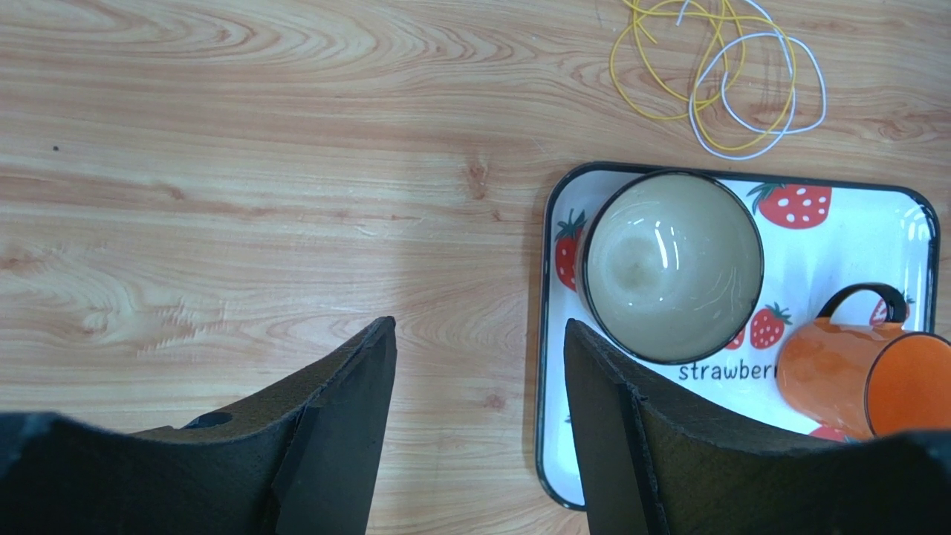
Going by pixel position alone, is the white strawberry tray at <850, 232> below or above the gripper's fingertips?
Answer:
Above.
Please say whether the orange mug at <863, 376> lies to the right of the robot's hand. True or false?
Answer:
true
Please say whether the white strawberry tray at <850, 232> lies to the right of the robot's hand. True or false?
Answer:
true
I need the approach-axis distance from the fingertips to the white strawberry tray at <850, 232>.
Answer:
8.4 inches.
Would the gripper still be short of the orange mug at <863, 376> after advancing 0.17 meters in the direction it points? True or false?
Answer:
false
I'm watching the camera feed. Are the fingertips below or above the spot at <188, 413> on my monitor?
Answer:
Above.
